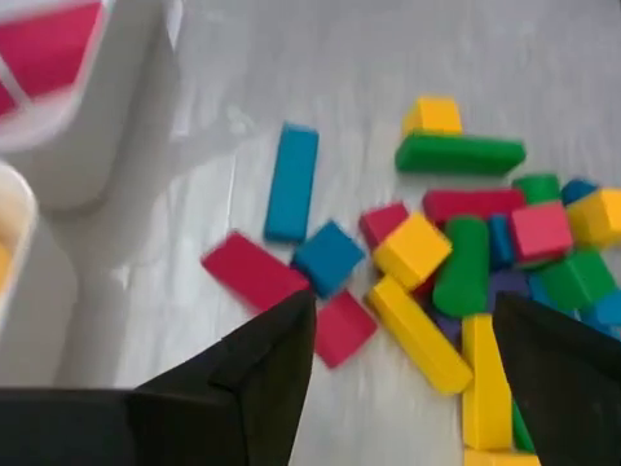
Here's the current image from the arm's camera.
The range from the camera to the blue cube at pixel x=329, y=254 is twenty-three centimetres.
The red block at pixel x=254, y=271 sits twenty-four centimetres from the camera.
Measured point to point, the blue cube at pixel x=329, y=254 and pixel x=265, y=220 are five centimetres apart.
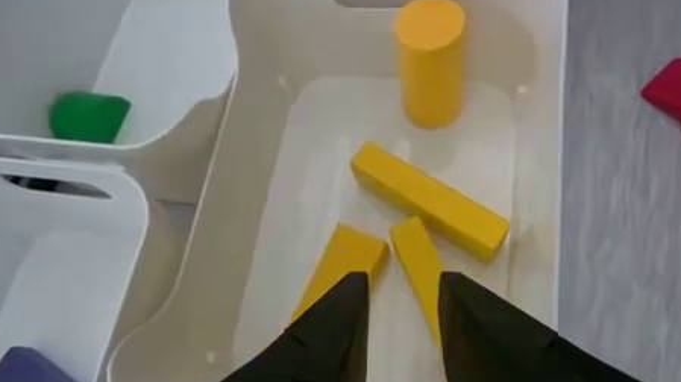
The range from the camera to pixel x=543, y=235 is seventeen centimetres.
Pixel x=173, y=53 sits thirty-two centimetres from the camera.
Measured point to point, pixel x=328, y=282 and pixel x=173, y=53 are nineteen centimetres apart.
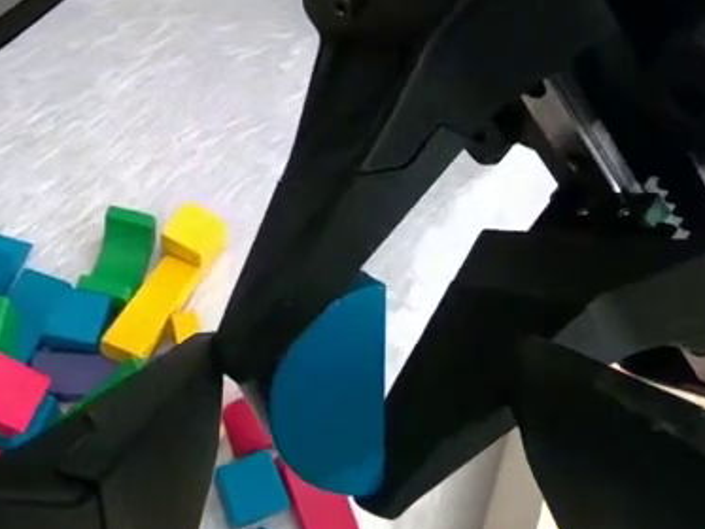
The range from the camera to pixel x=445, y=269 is forty-five centimetres.
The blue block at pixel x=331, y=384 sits ten centimetres from the camera.
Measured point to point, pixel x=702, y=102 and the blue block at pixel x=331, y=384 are eight centimetres apart.
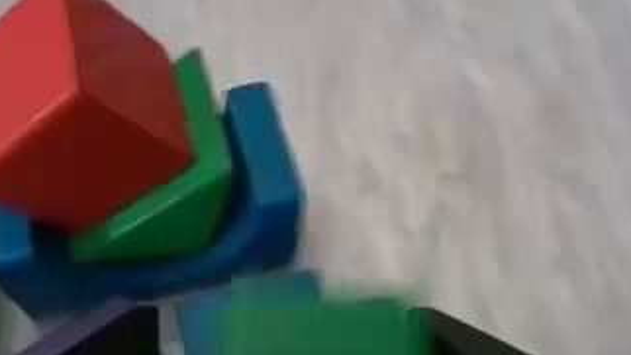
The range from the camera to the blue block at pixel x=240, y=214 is twelve centimetres.
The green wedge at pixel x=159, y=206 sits eleven centimetres from the camera.
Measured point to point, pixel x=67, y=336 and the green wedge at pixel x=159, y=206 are three centimetres apart.
